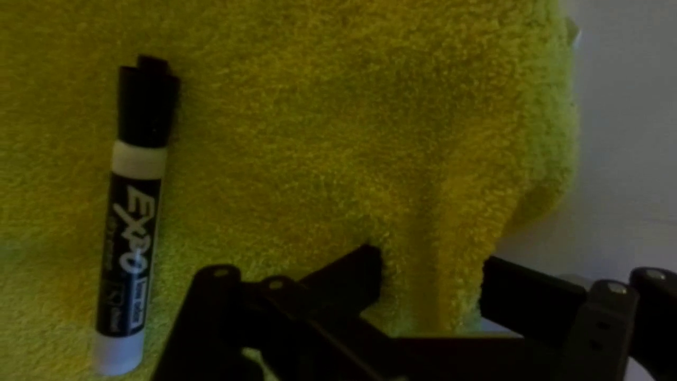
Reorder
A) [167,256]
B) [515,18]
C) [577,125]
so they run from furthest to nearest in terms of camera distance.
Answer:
[167,256], [577,125], [515,18]

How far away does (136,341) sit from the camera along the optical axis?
0.150m

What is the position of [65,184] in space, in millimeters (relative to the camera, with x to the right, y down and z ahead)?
(-101, -3, 143)

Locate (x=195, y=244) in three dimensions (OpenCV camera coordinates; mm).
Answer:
(-54, 20, 145)

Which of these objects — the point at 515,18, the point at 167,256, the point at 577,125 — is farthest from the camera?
the point at 167,256

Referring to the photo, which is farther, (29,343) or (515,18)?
(29,343)

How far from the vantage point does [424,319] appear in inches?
5.65

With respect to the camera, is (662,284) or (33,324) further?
(33,324)

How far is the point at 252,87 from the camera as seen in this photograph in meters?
0.125

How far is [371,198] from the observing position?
132 millimetres

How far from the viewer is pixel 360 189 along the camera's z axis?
131 millimetres

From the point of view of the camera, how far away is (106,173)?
0.140m

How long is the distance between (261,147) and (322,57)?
0.036 meters

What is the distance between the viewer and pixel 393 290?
0.142 m

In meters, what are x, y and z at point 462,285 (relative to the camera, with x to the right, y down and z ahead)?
(0.041, 0.031, 0.131)

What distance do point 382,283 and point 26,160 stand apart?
0.450 feet

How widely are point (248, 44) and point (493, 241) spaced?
0.100 metres

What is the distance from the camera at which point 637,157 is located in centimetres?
12.8

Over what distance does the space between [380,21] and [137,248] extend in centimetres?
11.1

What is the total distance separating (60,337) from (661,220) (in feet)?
0.773

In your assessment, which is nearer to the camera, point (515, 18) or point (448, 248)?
point (515, 18)

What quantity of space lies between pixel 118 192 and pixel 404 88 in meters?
0.099

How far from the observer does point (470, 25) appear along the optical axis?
0.360 ft
